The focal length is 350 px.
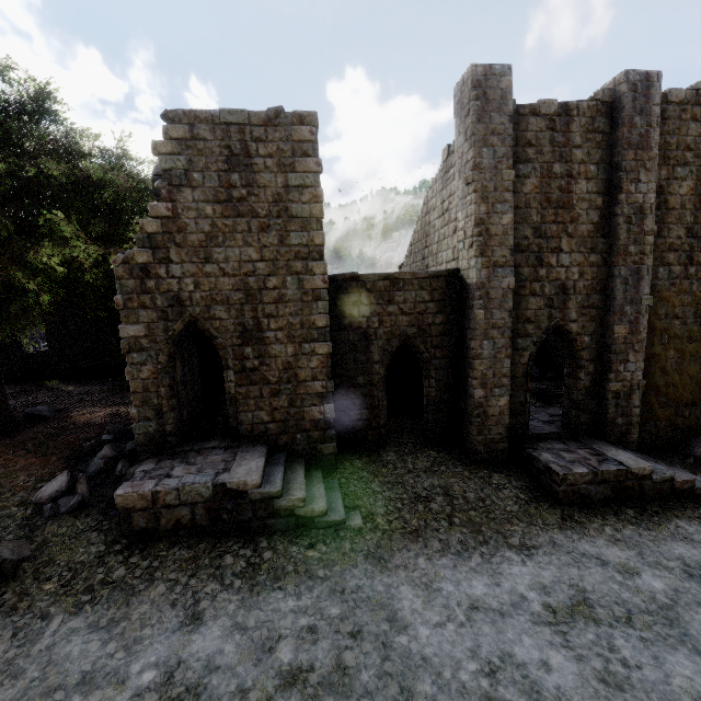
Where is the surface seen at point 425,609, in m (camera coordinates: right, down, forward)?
(1.60, 5.51, 7.46)

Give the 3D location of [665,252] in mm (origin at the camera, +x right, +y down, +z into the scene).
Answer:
(11083, -3450, 12336)

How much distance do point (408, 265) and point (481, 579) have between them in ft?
50.0

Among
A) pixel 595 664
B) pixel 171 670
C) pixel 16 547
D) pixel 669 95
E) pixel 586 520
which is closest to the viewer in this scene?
pixel 171 670

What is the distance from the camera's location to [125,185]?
34.5ft

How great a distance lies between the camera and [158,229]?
988cm

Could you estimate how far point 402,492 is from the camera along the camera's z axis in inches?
424

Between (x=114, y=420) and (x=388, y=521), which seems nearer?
(x=388, y=521)

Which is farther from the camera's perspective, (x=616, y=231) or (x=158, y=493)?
(x=616, y=231)

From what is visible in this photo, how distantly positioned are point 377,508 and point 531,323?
8.05 meters

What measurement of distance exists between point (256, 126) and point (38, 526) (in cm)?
1202

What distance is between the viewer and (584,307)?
12.3m

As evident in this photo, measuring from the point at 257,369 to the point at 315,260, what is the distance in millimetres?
3807

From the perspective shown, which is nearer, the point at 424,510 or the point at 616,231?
the point at 424,510

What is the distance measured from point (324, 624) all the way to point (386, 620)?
4.13 feet

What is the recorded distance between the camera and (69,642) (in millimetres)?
6477

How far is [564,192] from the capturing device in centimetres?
1165

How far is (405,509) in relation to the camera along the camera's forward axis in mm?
10055

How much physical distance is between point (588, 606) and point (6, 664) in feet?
37.2

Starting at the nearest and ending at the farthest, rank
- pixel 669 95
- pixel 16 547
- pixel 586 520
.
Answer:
pixel 16 547 → pixel 586 520 → pixel 669 95

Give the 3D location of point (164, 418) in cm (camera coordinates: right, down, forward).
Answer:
(-560, 206, 1057)

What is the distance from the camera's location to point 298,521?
921cm

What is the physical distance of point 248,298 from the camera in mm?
10523
